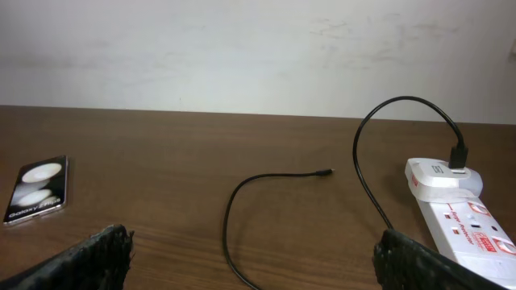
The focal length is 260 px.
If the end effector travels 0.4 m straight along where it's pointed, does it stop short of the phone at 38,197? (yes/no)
No
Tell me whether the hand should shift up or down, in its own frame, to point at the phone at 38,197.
Shift down.
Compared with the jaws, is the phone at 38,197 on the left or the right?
Going by the photo, left.
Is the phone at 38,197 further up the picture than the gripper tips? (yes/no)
Yes.
